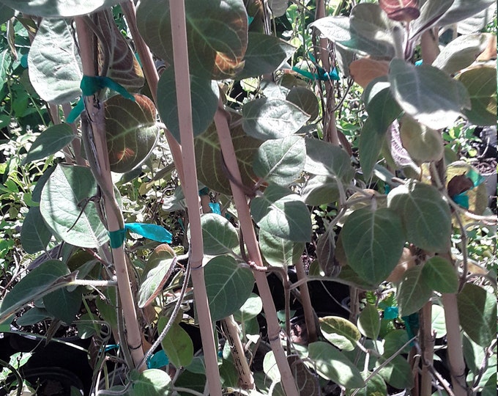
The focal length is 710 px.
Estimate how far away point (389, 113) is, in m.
0.503
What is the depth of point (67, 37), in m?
0.568
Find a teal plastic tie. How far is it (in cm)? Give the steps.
Location: (94, 88)
Edges: (67, 116), (116, 82)
Apparent size = sqrt((116 - 67)^2 + (116 - 82)^2) = 60 px
Actual size: about 4.2 cm
Distance = focal length * actual size / apparent size = 710 * 4.2 / 60 = 49.7 cm
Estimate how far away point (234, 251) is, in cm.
62.7
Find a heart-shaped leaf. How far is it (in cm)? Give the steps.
Location: (55, 61)
Edges: (47, 1), (60, 103)
Apparent size = sqrt((60 - 47)^2 + (103 - 1)^2) = 103 px
Actual size: about 7.9 cm
Distance = focal length * actual size / apparent size = 710 * 7.9 / 103 = 54.5 cm
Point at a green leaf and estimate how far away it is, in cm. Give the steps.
Location: (376, 122)
Edges: (365, 178), (384, 76)
Apparent size = sqrt((384 - 365)^2 + (178 - 76)^2) = 104 px
Actual size: about 7.4 cm
Distance = focal length * actual size / apparent size = 710 * 7.4 / 104 = 50.5 cm
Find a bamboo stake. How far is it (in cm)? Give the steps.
Location: (110, 199)
Edges: (78, 17), (137, 363)
Apparent size = sqrt((137 - 78)^2 + (363 - 17)^2) = 351 px
Actual size: about 27.4 cm
Distance = focal length * actual size / apparent size = 710 * 27.4 / 351 = 55.4 cm
